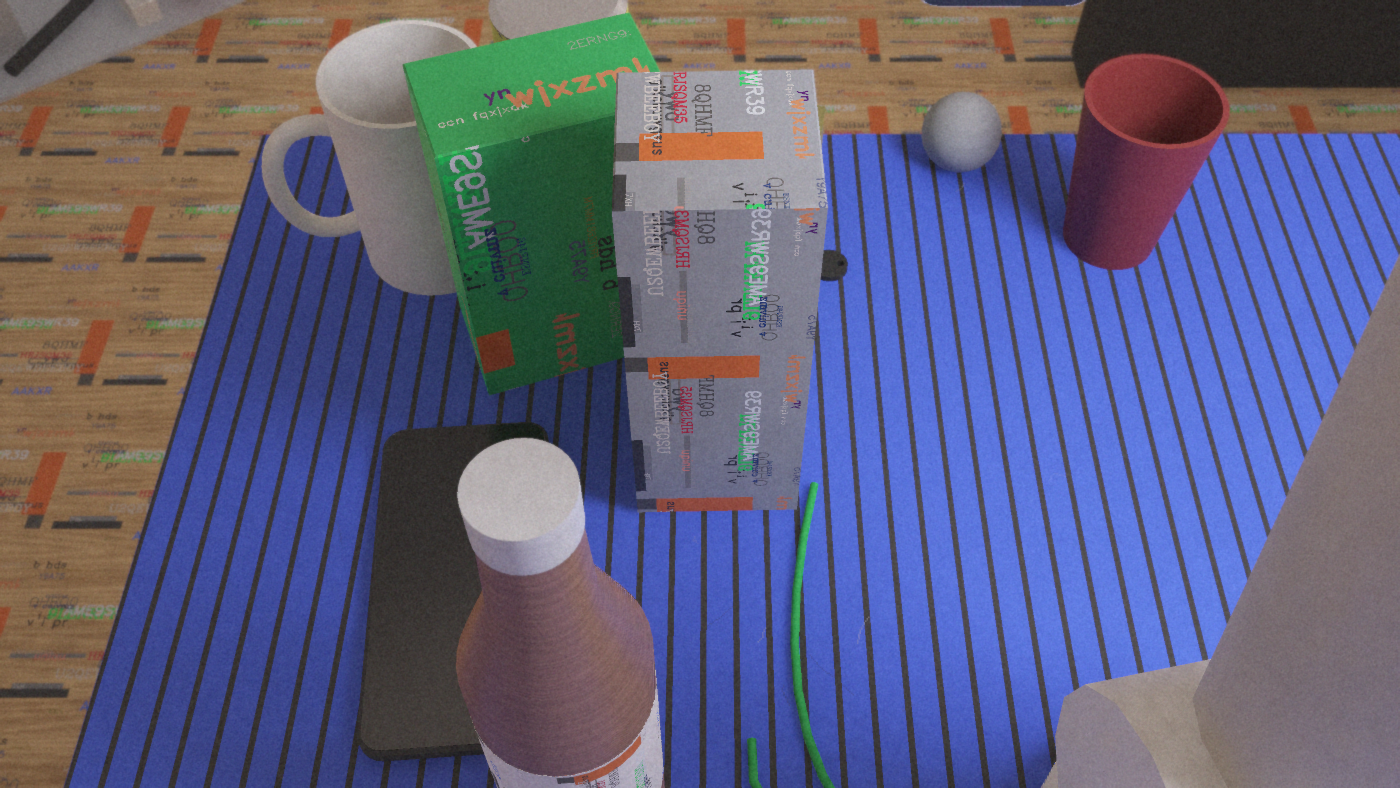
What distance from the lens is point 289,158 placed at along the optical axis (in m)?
0.72

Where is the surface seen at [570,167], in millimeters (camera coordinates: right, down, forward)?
(-53, -92, 526)

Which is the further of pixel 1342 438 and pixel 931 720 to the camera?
pixel 931 720

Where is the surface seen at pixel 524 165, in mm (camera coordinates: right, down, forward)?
(-70, -91, 517)

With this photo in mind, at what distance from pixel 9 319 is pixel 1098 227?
1.61 metres

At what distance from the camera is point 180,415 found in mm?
617

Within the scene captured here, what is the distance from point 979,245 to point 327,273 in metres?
0.34

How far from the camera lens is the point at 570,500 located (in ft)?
1.03

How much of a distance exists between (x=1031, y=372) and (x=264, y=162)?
38.0 cm

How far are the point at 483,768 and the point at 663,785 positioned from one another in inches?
3.16

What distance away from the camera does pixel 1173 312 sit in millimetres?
651

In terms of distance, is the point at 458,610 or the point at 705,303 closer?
the point at 705,303

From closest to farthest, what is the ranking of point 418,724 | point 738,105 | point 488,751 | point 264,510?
1. point 488,751
2. point 738,105
3. point 418,724
4. point 264,510

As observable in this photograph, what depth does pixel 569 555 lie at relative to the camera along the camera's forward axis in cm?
32.5

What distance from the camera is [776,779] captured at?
0.51 meters

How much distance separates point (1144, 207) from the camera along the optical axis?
624 millimetres

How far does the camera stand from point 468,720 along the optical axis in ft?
1.69

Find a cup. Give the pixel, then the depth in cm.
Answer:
(1129, 170), 60.5 cm
